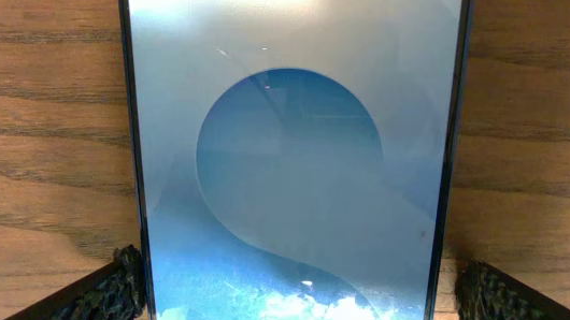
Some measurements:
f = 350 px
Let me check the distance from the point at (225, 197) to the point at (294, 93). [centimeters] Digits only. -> 2.9
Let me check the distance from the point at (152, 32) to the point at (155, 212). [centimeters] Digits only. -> 4.2
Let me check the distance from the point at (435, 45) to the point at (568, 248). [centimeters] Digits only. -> 6.6
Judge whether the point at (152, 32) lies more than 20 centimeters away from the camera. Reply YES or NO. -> NO
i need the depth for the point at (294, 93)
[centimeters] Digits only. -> 7.8
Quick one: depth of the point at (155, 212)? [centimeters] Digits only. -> 8.7
